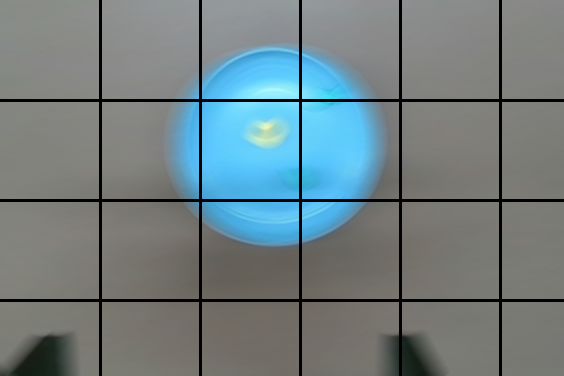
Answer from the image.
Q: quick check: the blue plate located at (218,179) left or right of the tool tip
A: left
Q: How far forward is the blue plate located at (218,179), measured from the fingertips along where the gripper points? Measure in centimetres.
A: roughly 39.0 cm
